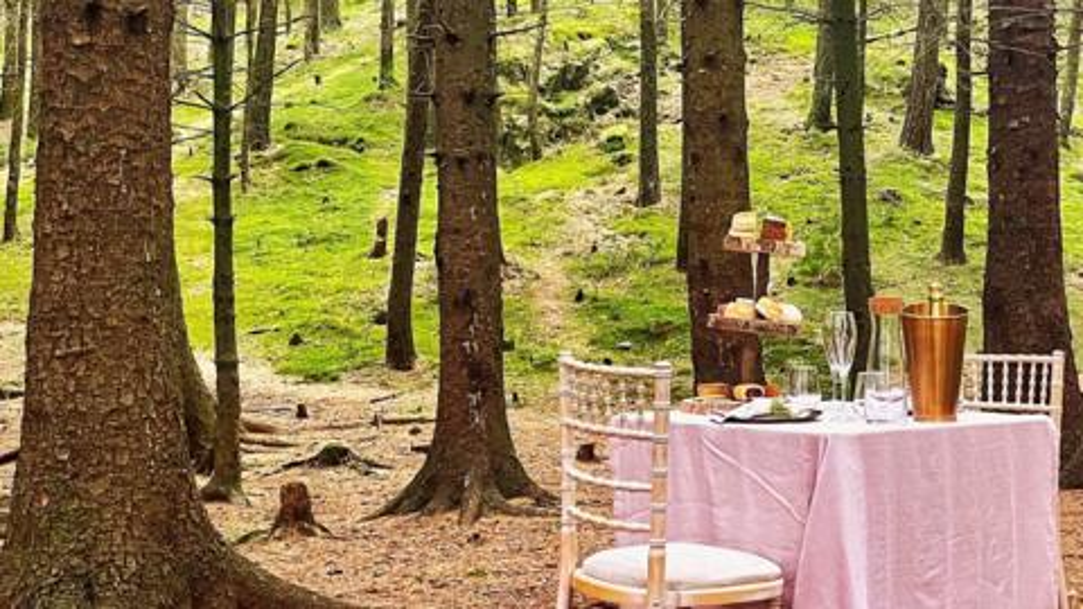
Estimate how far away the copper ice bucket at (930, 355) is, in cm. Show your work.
Opposite edges: (926, 304), (926, 421)
True size ≈ 38.9 cm
Apparent size = 421 - 304 = 117 px
Focal length ≈ 1260 px
Depth = focal length × true size / apparent size = 1260 × 38.9 / 117 = 418.9 cm
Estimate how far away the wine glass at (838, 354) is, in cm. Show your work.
Opposite edges: (838, 309), (843, 400)
True size ≈ 31.3 cm
Apparent size = √((843 - 838)² + (400 - 309)²) = 91 px
Depth = focal length × true size / apparent size = 1260 × 31.3 / 91 = 433.4 cm
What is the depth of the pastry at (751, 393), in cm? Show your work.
Opposite edges: (732, 392), (765, 390)
True size ≈ 12.6 cm
Apparent size = √((765 - 732)² + (392 - 390)²) = 33 px
Depth = focal length × true size / apparent size = 1260 × 12.6 / 33 = 481.1 cm
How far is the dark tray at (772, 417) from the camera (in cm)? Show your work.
Opposite edges: (712, 421), (820, 415)
True size ≈ 35.4 cm
Apparent size = √((820 - 712)² + (421 - 415)²) = 108 px
Depth = focal length × true size / apparent size = 1260 × 35.4 / 108 = 413.0 cm
